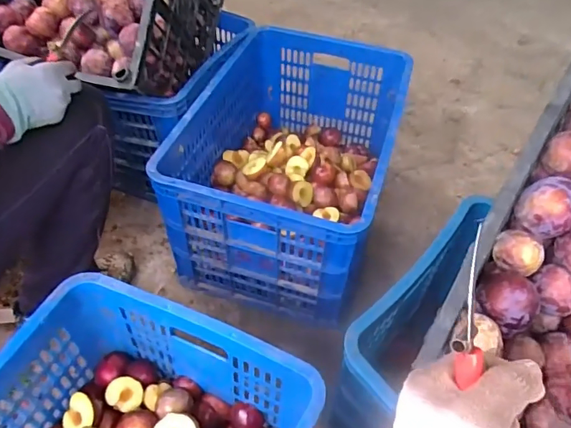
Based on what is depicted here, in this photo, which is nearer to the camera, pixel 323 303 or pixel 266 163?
pixel 323 303

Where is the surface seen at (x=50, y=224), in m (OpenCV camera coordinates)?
(-0.370, 0.017, 0.761)

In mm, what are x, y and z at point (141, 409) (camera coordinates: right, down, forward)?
(-199, 272, 664)

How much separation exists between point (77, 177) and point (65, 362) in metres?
0.265

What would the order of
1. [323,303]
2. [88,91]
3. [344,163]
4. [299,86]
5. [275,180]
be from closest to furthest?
1. [88,91]
2. [323,303]
3. [275,180]
4. [344,163]
5. [299,86]

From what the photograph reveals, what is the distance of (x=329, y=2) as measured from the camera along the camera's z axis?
1.787 meters

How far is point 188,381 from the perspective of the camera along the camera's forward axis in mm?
725

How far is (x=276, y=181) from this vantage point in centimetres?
94.3

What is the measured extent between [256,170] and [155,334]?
41.0 centimetres

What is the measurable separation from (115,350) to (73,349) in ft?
0.253

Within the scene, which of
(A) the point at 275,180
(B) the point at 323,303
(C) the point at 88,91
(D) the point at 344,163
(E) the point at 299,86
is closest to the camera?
(C) the point at 88,91

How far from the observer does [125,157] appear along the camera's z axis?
1050 mm

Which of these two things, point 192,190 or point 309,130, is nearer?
point 192,190

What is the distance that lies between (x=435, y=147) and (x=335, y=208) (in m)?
0.473

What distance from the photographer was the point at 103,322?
691 millimetres

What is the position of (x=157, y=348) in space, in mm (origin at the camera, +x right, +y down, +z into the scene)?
(-181, 191, 681)

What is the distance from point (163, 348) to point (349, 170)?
573mm

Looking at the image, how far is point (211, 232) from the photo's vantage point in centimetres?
81.5

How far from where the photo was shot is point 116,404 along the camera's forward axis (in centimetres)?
67.2

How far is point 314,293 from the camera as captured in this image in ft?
2.800

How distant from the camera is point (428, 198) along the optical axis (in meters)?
1.161

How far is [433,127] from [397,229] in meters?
0.387
